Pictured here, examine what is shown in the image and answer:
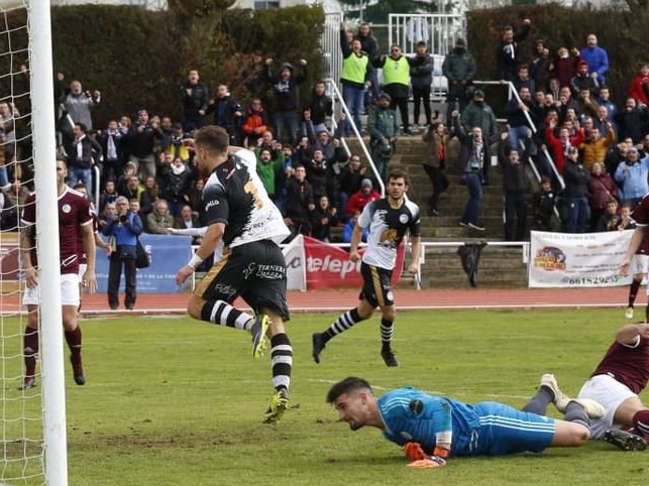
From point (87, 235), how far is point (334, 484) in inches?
211

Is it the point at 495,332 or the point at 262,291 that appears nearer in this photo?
the point at 262,291

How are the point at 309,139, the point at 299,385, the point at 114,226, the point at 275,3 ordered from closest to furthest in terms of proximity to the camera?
the point at 299,385 < the point at 114,226 < the point at 309,139 < the point at 275,3

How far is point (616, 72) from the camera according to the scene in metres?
38.8

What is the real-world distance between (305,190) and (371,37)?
218 inches

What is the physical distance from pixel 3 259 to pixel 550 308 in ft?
30.9

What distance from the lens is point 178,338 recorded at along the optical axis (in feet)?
66.6

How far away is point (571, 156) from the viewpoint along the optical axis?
3091 centimetres

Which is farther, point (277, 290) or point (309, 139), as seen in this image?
point (309, 139)

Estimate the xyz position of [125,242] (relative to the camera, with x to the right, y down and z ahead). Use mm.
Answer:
(-3294, -7, 25430)

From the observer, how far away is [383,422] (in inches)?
379

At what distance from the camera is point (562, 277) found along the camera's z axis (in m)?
29.6

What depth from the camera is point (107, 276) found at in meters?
28.1

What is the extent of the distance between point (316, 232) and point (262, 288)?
18262mm

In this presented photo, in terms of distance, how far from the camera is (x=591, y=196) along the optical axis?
3030 cm

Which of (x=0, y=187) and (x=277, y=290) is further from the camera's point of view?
(x=0, y=187)

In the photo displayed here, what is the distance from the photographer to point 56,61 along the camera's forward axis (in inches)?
1406

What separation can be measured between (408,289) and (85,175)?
254 inches

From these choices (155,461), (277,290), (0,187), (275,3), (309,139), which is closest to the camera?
(155,461)

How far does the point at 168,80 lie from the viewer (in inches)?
1440

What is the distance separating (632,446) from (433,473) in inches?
59.7

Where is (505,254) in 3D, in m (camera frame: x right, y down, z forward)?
(3.49, 0.22, 30.06)

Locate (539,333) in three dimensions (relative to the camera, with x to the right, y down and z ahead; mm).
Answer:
(2866, 1204, 20757)
